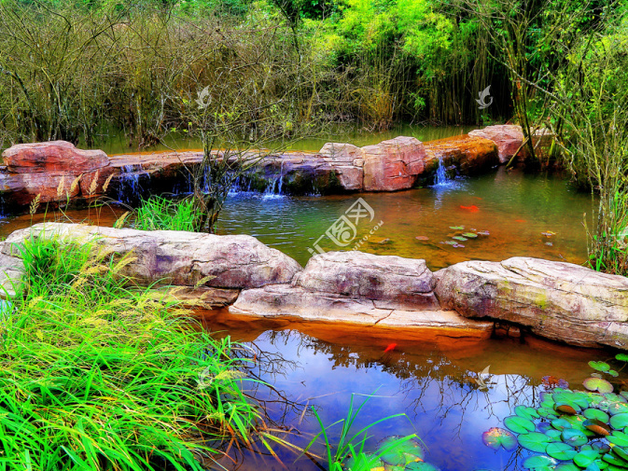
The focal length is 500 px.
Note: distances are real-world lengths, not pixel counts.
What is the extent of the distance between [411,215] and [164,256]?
3.23 meters

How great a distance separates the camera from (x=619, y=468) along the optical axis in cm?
213

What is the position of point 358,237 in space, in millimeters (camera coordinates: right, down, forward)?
(480, 20, 5308)

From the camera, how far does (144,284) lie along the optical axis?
3821 mm

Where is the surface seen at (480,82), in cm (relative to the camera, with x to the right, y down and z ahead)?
(404, -371, 1198)

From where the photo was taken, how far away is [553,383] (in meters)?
2.85

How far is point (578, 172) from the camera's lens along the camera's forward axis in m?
7.20

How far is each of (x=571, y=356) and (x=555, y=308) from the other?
0.32m

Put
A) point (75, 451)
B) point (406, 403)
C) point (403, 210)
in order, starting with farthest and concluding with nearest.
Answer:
point (403, 210), point (406, 403), point (75, 451)

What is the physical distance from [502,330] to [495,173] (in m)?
5.44

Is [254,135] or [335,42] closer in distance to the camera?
[254,135]

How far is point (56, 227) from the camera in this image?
3824 millimetres

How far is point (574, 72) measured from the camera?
5374 millimetres

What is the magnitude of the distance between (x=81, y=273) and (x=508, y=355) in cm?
265

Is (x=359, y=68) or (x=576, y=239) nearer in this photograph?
(x=576, y=239)

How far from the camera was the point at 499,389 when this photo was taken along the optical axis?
111 inches

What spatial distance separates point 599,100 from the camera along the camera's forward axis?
13.1 feet

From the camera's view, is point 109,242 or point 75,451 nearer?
point 75,451

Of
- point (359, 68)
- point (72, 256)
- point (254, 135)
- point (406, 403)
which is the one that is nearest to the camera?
point (406, 403)

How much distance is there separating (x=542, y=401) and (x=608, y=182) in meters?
2.29

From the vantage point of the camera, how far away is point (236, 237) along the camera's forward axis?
155 inches

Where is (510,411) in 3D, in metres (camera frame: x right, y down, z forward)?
(1.04, 0.93, 2.60)

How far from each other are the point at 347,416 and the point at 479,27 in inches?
438
